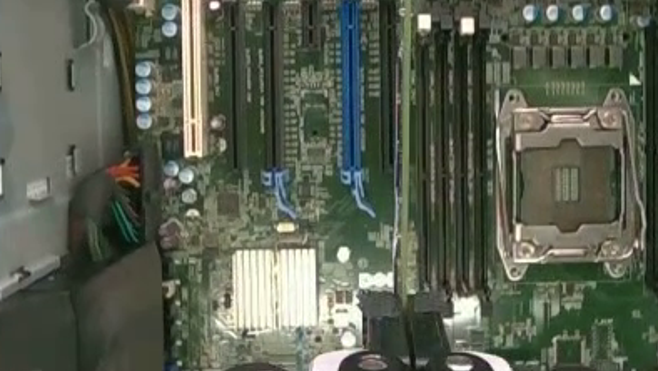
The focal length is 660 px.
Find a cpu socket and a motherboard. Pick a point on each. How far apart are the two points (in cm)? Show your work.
Cpu socket: at (570, 208), depth ≈ 35.5 cm
Motherboard: at (384, 107), depth ≈ 34.9 cm
Gap across the image ≈ 11.4 cm
Depth gap = 35.5 - 34.9 = 0.6 cm
Total distance = sqrt(gap across the image^2 + depth gap^2) = sqrt(11.4^2 + 0.6^2) = 11.4 cm
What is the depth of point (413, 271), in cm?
35.5
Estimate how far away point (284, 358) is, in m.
0.36
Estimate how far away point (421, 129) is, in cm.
35.1
